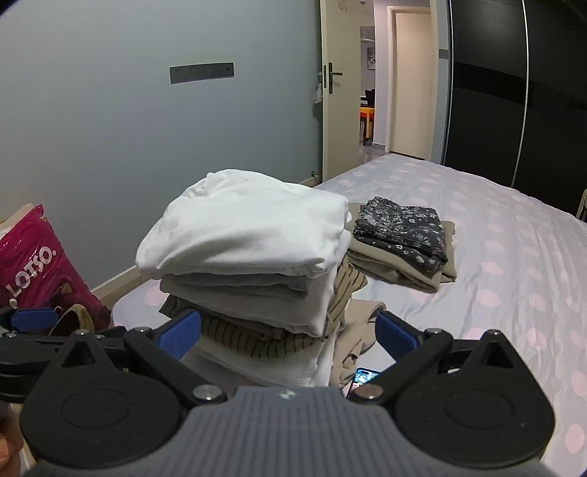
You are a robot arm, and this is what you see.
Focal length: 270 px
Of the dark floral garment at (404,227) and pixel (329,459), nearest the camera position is pixel (329,459).
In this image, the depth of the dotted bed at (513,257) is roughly 65.5 centimetres.
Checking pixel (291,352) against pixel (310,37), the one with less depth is pixel (291,352).
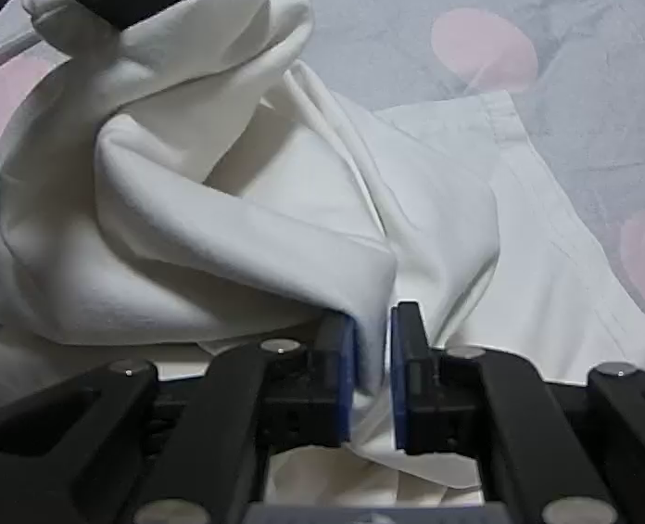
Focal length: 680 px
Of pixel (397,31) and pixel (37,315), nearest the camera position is pixel (37,315).
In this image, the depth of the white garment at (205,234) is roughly 14.7 centimetres.
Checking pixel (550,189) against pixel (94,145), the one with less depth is pixel (94,145).
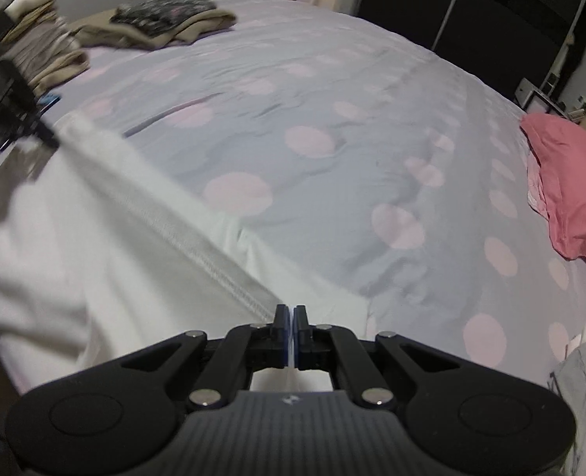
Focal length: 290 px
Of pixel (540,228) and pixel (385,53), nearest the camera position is pixel (540,228).
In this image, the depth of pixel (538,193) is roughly 50.3 centimetres.
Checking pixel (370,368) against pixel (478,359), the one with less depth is pixel (370,368).
